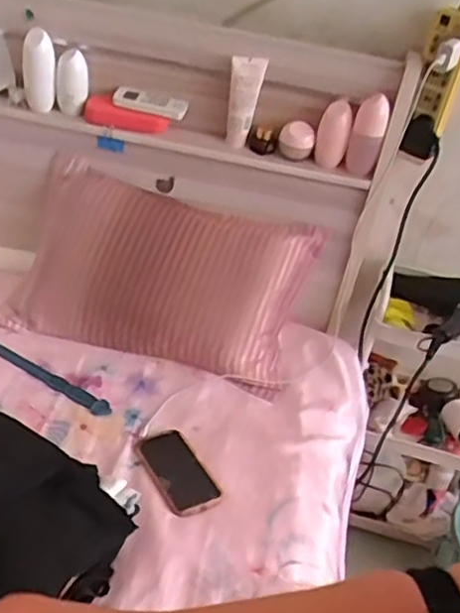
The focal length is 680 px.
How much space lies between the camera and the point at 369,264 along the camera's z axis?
154.7cm

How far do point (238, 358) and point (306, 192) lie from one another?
1.153 ft

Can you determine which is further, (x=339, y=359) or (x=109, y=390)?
(x=339, y=359)

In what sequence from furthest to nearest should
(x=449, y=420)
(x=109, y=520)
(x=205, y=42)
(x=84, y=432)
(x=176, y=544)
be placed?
(x=449, y=420), (x=205, y=42), (x=84, y=432), (x=176, y=544), (x=109, y=520)

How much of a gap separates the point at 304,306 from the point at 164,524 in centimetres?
61.0

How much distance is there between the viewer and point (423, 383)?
1.665m

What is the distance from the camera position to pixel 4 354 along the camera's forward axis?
1195 millimetres

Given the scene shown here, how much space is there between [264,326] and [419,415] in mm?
515

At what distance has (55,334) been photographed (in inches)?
50.03

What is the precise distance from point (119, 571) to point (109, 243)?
2.041 feet

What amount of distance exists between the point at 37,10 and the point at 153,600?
101.2 cm

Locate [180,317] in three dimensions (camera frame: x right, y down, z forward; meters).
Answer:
(-0.093, 0.022, 1.273)

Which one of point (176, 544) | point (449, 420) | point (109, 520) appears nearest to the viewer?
point (109, 520)

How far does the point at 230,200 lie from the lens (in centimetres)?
138.4

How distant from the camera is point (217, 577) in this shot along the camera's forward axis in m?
0.926

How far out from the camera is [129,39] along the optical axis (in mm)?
1296

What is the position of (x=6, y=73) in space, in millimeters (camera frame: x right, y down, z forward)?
(-418, -432, 1302)

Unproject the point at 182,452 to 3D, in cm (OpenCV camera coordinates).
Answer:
(-7.7, 23.6, 108.1)

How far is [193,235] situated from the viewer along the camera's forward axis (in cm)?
127.5

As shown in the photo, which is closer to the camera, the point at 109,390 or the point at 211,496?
the point at 211,496

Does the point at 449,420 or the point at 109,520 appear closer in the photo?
the point at 109,520

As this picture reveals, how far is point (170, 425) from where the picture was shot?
44.80 inches

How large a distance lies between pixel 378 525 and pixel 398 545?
0.088 meters
